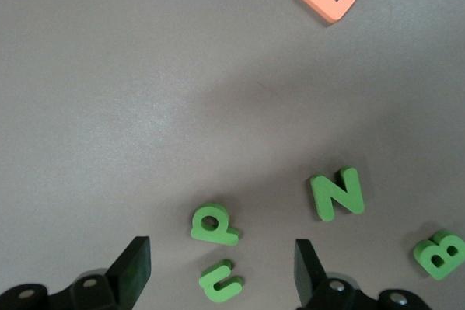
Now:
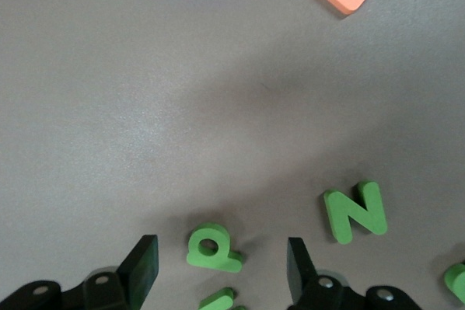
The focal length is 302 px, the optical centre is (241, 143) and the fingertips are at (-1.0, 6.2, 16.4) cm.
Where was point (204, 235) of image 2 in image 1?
[206, 212]
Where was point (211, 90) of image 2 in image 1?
[213, 87]
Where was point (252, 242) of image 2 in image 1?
[248, 220]
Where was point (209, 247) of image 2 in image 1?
[210, 224]
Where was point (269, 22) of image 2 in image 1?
[264, 29]
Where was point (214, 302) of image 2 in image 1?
[214, 271]
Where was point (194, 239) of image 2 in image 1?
[197, 216]
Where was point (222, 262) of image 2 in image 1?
[221, 237]
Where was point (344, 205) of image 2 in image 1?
[327, 188]
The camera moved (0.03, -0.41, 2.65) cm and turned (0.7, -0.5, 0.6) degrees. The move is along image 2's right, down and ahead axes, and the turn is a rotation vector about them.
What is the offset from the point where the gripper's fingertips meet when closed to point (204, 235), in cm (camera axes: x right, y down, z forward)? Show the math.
Match in image 1: (206, 212)
Lens distortion: small
With the camera's turn undone = (206, 212) rotated by (-0.7, 0.5, -0.6) degrees = (209, 216)
Parallax in y = 216 - 235 = -19 px
Pixels from centre = 216 - 143 = 73 px
Depth = (focal length * move down - pixels from centre * move ahead) / parallax = (302 * (-0.41) - 73 * 2.65) / (-19) = (-123.82 - 193.45) / (-19) = -317.27 / (-19) = 16.7 cm
Right of the camera = (x - centre x) * depth / focal length = (204 - 241) * 16.7 / 302 = -2.0 cm
Down from the camera = (y - centre y) * depth / focal length = (235 - 143) * 16.7 / 302 = 5.1 cm
From the fingertips = (right, down, depth) - fingertips = (-2.0, 5.1, 16.7) - (-1.0, 6.2, 16.4) = (-1.0, -1.1, 0.3) cm
Between the fingers? maybe
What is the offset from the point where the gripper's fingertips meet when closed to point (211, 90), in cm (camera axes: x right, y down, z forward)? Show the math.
Match in image 1: (213, 87)
Lens distortion: small
With the camera's turn undone = (213, 87) rotated by (-0.7, 0.5, -0.6) degrees = (215, 91)
Parallax in x = 215 - 211 = 4 px, too small to triangulate
Depth ~ 17.1 cm
Right of the camera = (x - centre x) * depth / focal length = (211 - 241) * 17.1 / 302 = -1.7 cm
Down from the camera = (y - centre y) * depth / focal length = (90 - 143) * 17.1 / 302 = -3.0 cm
From the fingertips = (right, down, depth) - fingertips = (-1.7, -3.0, 17.1) - (-1.0, 6.2, 16.4) = (-0.7, -9.2, 0.7) cm
Between the fingers? no
